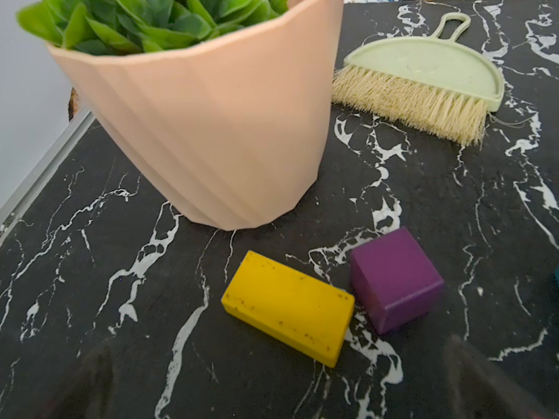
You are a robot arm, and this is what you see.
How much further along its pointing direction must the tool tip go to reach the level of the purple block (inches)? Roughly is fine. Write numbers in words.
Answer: Two inches
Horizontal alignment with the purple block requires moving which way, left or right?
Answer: Right
